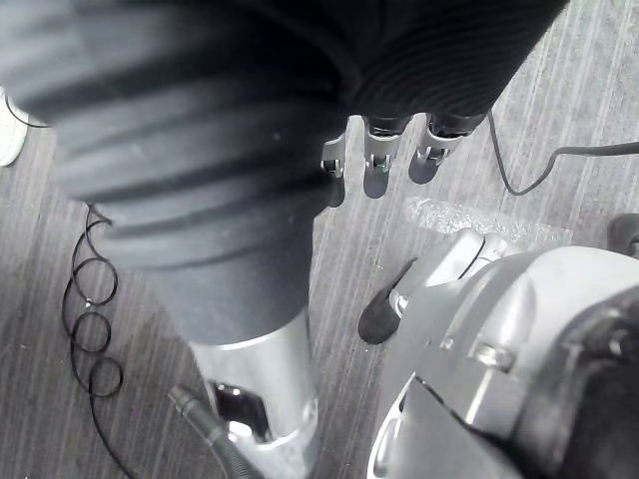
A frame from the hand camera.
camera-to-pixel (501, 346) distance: 2.9 inches
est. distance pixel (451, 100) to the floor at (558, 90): 23.9 inches
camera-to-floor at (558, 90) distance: 19.7 inches
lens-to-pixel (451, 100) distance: 3.2 inches
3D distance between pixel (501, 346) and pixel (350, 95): 2.7 inches
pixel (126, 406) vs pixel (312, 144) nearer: pixel (312, 144)
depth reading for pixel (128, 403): 28.5 inches
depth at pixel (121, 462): 28.7 inches
